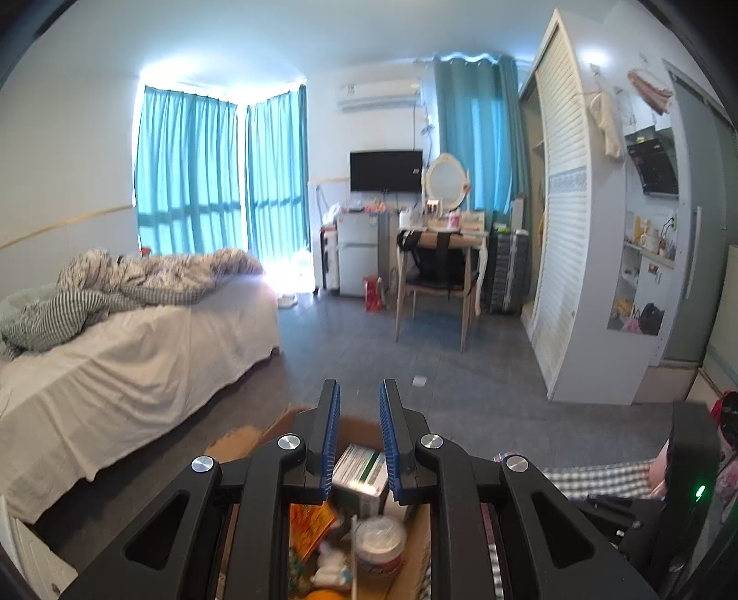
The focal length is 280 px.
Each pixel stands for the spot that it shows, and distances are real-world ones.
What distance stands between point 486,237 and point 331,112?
6.640 ft

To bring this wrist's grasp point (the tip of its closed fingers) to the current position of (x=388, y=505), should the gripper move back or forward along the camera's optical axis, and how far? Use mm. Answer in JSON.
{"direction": "forward", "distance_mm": 183}

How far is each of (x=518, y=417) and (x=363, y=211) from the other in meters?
2.063

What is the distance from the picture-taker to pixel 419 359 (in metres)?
1.654

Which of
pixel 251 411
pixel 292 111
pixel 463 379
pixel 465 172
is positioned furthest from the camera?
pixel 292 111

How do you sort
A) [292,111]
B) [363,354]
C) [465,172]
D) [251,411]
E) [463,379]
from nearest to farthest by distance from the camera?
[251,411]
[463,379]
[363,354]
[465,172]
[292,111]

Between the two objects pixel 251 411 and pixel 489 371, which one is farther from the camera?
pixel 489 371

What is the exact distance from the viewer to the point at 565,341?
3.660 feet

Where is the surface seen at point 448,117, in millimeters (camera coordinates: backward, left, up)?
(-2045, -827, 1822)

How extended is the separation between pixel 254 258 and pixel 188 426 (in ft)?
2.923

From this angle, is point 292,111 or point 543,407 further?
point 292,111

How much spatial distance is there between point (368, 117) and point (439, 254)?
1.880 metres

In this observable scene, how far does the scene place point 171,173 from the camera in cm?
212.5

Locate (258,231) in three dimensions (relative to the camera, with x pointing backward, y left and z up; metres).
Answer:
(-3.352, 1.261, 1.078)

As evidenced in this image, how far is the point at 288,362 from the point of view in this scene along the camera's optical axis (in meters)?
1.673

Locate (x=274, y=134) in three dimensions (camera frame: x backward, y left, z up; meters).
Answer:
(-2.802, 1.003, 2.179)

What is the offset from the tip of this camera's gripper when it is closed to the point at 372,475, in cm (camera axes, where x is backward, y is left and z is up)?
(-20.7, -2.0, -17.7)

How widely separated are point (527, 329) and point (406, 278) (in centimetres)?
105.3

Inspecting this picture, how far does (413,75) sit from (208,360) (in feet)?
9.523

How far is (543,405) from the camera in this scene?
1.153 meters

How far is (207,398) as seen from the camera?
114.7 cm

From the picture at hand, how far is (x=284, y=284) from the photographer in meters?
2.936

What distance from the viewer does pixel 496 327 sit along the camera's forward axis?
2.009 m

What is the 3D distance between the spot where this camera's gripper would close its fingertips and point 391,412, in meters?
0.038

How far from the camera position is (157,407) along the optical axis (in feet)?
2.831

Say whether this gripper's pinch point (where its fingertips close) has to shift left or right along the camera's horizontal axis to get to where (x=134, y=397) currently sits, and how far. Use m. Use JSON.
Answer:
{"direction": "left", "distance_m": 0.810}

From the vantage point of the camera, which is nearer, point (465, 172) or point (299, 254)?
point (465, 172)
